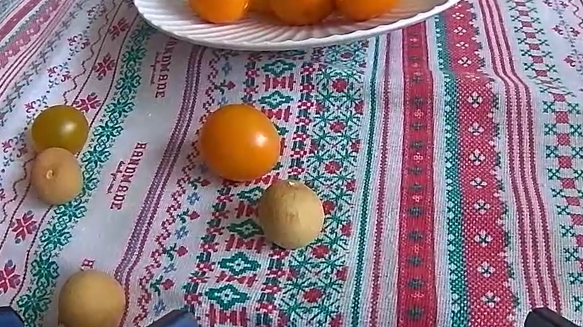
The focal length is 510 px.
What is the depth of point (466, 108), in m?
0.231
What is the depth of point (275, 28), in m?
0.261
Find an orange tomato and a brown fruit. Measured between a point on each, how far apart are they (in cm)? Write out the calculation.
Orange tomato: pixel (238, 138), depth: about 20.6 cm
Brown fruit: pixel (54, 174), depth: about 20.3 cm
Offset across the image: about 9.2 cm
Depth offset = 20.6 - 20.3 = 0.3 cm
Straight-line distance = sqrt(offset across the image^2 + depth offset^2) = sqrt(9.2^2 + 0.3^2) = 9.2 cm
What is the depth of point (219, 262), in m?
0.195
